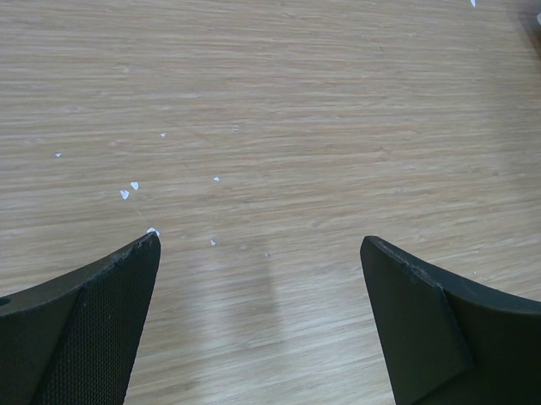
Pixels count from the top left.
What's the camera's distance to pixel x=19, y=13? 11.5 inches.
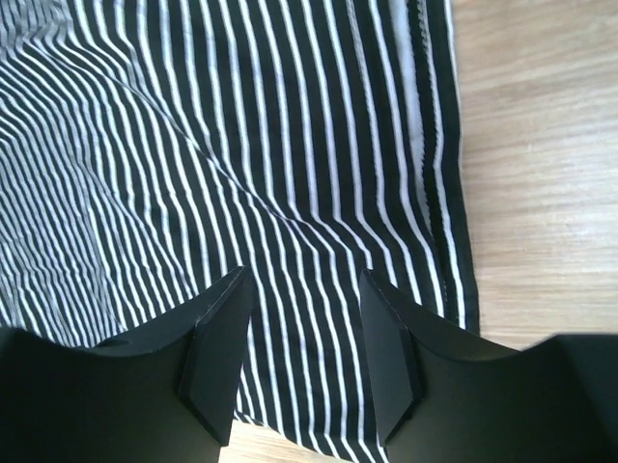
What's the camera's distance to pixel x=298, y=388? 9.1 inches.
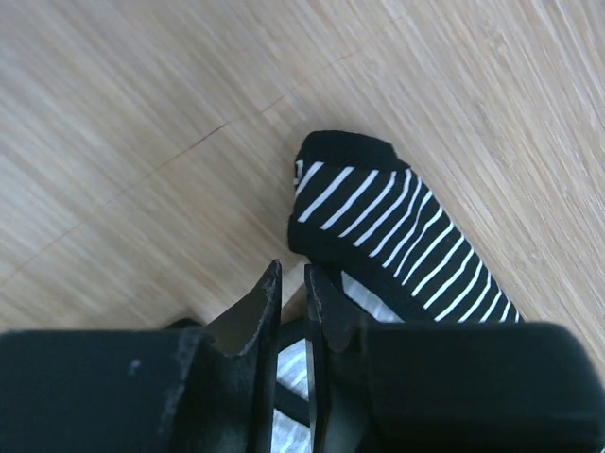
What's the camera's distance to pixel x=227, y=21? 5.4 inches.
